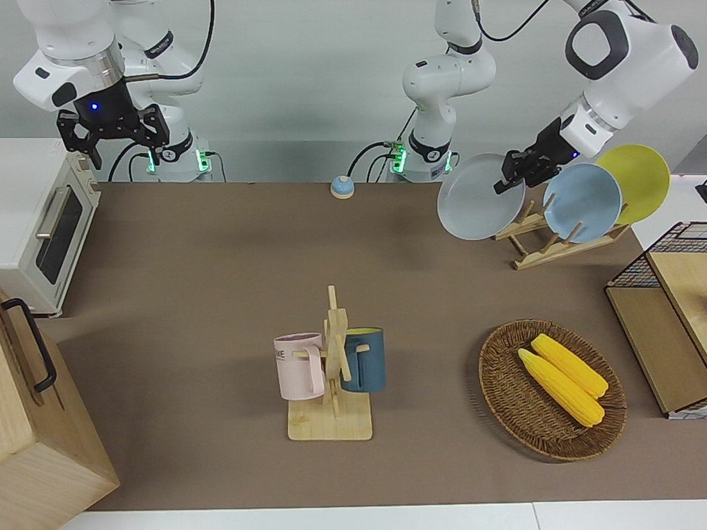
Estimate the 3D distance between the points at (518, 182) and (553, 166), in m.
0.068
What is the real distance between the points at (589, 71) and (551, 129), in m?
0.102
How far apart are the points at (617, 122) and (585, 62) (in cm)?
10.7
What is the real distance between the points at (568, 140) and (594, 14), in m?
0.198
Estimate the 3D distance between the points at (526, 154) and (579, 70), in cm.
15.3
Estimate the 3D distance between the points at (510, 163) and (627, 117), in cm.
18.3
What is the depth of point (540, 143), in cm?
80.3
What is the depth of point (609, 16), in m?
0.690
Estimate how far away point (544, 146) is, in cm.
79.7
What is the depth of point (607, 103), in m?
0.706
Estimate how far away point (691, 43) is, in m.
0.647
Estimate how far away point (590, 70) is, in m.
0.713
